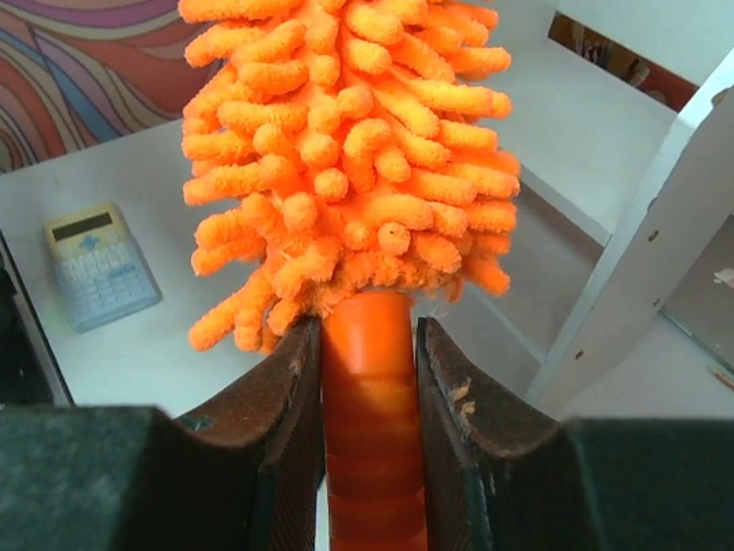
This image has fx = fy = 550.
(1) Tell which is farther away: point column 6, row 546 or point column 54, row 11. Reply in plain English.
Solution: The more distant is point column 54, row 11.
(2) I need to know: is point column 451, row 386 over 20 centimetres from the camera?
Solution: No
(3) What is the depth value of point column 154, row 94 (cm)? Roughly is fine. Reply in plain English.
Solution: Point column 154, row 94 sits about 79 centimetres away.
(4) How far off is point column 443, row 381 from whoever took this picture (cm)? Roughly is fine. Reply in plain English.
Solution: Close to 10 centimetres.
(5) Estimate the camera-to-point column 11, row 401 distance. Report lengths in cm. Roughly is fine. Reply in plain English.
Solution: It's about 47 centimetres away.
